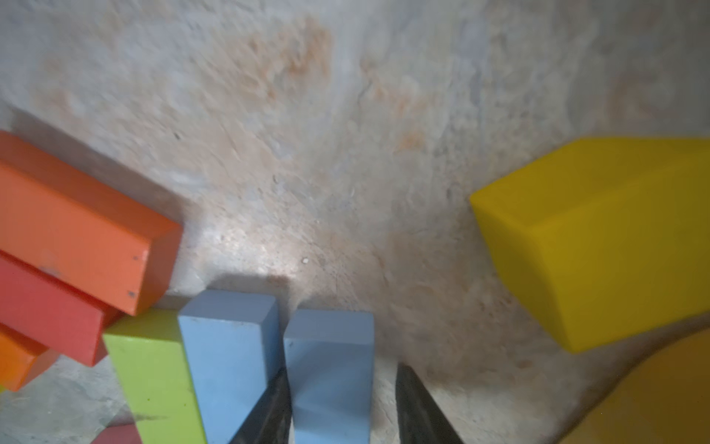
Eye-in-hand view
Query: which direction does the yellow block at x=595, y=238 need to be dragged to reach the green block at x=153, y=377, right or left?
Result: left
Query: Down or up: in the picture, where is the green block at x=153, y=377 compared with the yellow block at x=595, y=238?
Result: down
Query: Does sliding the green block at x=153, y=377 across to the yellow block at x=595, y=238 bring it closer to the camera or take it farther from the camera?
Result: closer
